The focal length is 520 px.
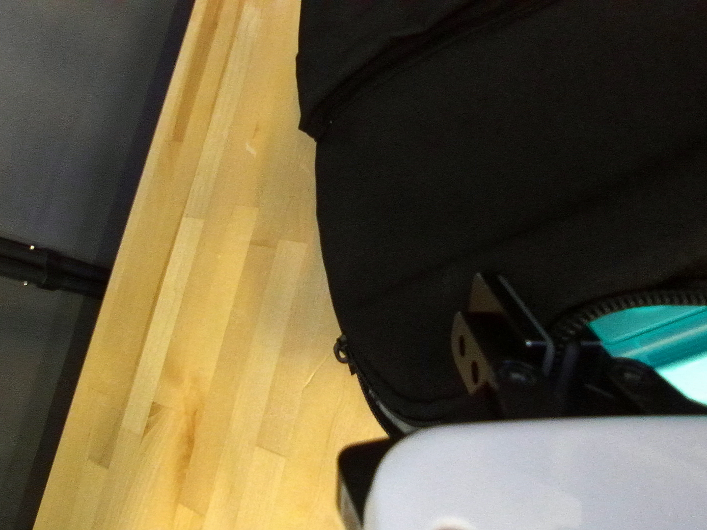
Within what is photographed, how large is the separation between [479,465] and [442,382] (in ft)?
0.396

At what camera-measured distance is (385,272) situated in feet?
0.743

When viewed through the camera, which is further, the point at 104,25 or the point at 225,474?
the point at 104,25

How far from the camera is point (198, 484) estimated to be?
1.280 feet

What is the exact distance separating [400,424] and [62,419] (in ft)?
1.908

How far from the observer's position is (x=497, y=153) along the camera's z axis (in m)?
0.205

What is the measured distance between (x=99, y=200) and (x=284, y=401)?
16.51 inches

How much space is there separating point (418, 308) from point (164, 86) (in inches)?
24.55

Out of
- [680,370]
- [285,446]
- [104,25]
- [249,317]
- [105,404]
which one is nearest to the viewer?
[680,370]

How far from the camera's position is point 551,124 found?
7.68 inches

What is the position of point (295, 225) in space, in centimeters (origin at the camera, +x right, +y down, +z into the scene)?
(-4.7, -3.2, 41.3)

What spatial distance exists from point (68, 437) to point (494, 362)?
471 millimetres

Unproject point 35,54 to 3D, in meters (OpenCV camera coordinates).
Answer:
(-0.352, -0.233, 0.549)

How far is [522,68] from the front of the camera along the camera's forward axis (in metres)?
0.209

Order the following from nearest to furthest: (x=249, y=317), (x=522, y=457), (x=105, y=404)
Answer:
(x=522, y=457)
(x=249, y=317)
(x=105, y=404)

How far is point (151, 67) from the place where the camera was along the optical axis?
2.230ft

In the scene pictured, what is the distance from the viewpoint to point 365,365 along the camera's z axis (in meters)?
0.219

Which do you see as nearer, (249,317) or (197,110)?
(249,317)

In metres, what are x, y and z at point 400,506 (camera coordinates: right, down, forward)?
(0.006, 0.033, 0.071)

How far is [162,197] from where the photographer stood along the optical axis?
483mm

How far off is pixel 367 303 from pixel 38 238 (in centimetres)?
51.6

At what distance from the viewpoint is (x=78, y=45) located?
1.931 feet
